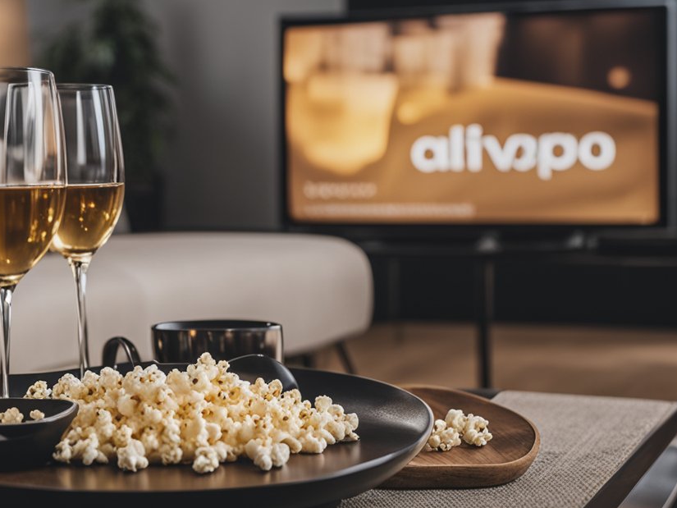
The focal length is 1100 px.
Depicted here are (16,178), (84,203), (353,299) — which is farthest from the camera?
(353,299)

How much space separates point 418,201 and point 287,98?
575 mm

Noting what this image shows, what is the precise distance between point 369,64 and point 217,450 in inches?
126

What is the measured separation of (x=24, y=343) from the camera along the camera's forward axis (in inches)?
71.6

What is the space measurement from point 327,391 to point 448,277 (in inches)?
167

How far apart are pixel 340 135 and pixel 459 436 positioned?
3026 millimetres

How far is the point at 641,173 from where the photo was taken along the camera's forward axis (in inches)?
138

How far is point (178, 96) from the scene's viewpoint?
5.36 metres

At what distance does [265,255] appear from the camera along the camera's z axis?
260 cm

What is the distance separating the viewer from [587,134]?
3.57 m

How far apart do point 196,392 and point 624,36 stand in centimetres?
313

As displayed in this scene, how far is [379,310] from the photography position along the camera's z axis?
5.10 metres

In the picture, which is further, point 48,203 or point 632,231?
point 632,231

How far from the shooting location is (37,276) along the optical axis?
200cm

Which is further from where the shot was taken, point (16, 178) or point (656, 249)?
point (656, 249)

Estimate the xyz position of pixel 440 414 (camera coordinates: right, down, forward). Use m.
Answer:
(0.08, 0.13, 0.92)

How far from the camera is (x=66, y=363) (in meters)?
1.95

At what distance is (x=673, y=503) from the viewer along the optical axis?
3.21ft

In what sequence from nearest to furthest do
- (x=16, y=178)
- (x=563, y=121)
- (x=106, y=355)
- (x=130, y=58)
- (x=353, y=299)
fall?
(x=16, y=178) < (x=106, y=355) < (x=353, y=299) < (x=563, y=121) < (x=130, y=58)

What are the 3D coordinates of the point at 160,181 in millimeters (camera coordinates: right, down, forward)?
(-768, -311, 4720)

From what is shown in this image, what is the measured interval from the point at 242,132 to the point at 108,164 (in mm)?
4537

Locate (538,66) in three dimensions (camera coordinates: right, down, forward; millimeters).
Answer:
(648, -610, 3604)
